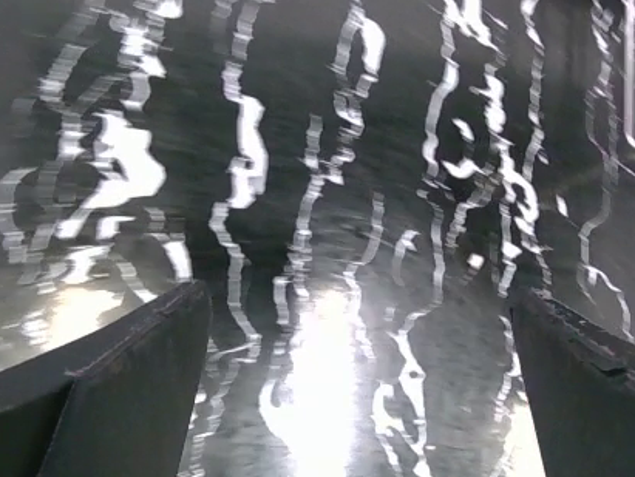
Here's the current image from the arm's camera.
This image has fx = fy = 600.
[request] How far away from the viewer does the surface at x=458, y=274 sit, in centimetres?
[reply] 30.3 cm or so.
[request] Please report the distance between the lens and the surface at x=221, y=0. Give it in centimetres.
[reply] About 28.3 cm from the camera.
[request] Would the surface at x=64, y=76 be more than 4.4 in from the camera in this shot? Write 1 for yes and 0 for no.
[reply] 1
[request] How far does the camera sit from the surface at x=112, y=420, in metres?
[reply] It's 0.098 m away.
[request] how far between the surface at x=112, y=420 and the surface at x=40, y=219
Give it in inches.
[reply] That's roughly 7.6 in.
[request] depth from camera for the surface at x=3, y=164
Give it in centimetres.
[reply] About 26.4 cm from the camera.
